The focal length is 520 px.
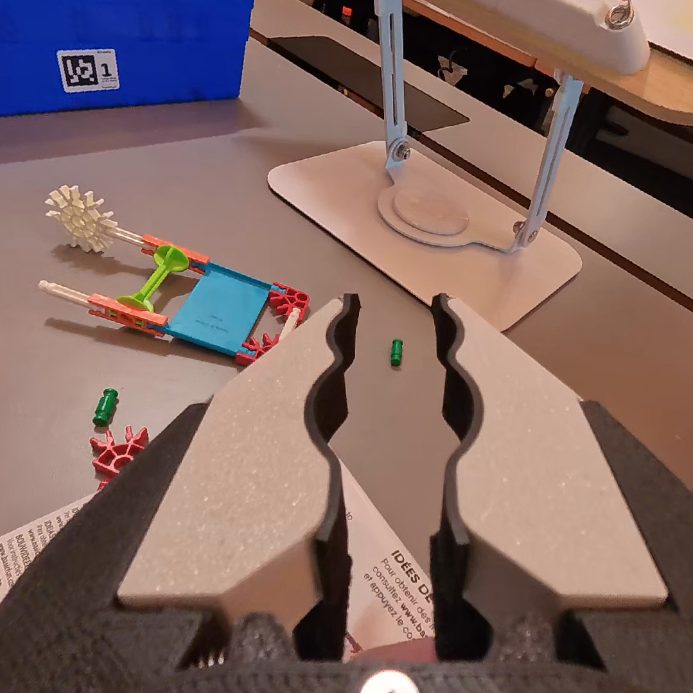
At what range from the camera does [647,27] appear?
226 millimetres

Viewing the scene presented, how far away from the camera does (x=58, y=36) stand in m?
0.389

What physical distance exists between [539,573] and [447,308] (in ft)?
0.229

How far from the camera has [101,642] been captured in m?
0.061

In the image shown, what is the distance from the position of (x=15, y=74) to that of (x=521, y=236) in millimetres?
378

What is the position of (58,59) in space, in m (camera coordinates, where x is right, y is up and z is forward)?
(-0.204, 0.208, 0.400)

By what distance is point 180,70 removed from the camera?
17.96 inches

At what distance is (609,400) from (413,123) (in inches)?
14.80

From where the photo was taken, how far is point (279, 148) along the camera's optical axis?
45.3 cm

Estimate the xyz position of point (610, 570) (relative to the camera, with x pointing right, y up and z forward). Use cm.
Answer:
(3.4, -2.8, 6.2)

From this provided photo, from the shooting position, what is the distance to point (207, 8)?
0.429 m

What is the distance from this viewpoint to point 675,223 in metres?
0.494

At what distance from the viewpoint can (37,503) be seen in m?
0.213

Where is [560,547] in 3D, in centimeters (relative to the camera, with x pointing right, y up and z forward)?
(2.9, -2.7, 6.6)

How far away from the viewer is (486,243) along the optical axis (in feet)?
1.274
